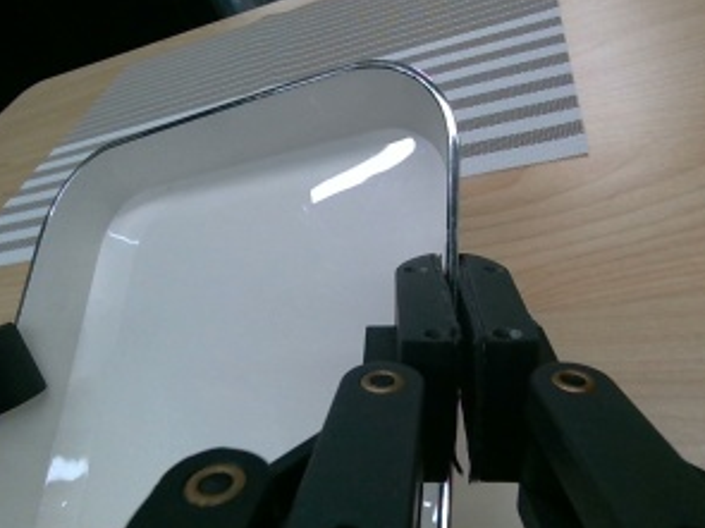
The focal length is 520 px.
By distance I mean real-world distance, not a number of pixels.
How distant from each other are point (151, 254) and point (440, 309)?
0.459 ft

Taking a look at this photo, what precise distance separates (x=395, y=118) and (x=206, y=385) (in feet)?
0.33

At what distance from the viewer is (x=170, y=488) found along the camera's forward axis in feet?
0.18

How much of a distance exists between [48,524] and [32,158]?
434 mm

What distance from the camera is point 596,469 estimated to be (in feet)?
0.17

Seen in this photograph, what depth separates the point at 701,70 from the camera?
233 millimetres

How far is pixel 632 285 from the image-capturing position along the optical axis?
0.18 m

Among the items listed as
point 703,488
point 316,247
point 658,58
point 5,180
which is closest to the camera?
point 703,488

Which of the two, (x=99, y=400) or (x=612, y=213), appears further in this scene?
(x=612, y=213)

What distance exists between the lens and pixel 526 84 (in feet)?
0.92

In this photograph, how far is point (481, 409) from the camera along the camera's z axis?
7.3 cm

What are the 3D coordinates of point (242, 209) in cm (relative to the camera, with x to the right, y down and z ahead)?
(-3.8, -1.9, 18.6)

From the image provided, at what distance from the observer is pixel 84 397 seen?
18.3 centimetres

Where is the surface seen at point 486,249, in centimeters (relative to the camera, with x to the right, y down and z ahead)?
(5.7, -0.6, 21.7)

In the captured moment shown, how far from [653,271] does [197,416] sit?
162 mm

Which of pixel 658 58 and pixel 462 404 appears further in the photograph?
pixel 658 58

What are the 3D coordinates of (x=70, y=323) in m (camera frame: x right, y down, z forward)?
(-0.096, 0.021, 0.188)

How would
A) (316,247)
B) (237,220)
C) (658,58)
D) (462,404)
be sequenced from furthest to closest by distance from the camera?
(658,58)
(237,220)
(316,247)
(462,404)

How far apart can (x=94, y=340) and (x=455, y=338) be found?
154mm

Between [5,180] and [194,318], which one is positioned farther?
[5,180]

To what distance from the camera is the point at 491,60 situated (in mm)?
311

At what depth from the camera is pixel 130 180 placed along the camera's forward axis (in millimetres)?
200

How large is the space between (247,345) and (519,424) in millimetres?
105
